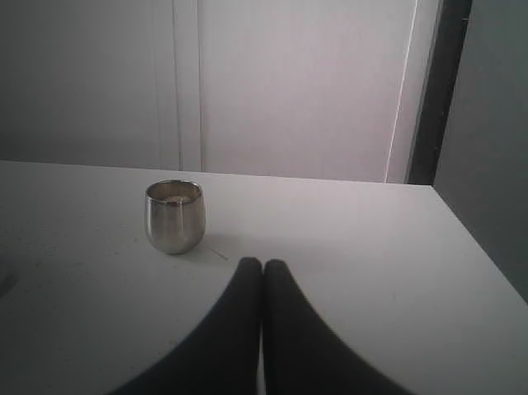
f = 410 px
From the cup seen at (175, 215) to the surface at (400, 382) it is 30cm.
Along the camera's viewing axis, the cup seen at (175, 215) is 49cm out.
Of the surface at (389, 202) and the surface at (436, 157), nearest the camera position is the surface at (389, 202).
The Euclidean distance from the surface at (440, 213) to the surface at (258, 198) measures 30cm.
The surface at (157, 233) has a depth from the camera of 51cm.
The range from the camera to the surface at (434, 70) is 90cm.
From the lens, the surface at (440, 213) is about 65cm away.
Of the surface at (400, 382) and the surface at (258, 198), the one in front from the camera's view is the surface at (400, 382).
